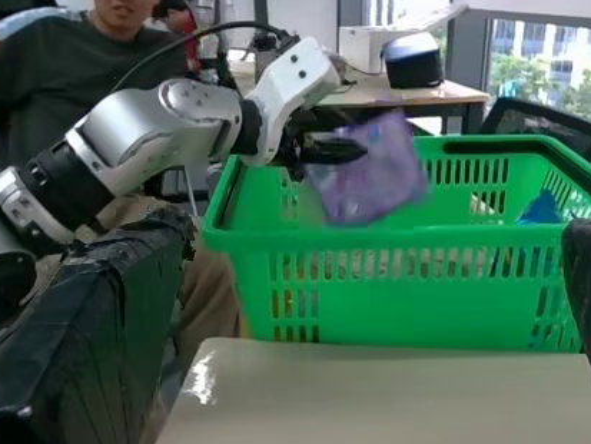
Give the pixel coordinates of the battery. I can't tell, because I don't see any battery.
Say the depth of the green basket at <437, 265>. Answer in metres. It's 0.460 m away.
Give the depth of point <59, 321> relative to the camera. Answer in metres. 0.064 m or so.
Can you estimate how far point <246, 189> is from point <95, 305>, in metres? Around 0.515 m.
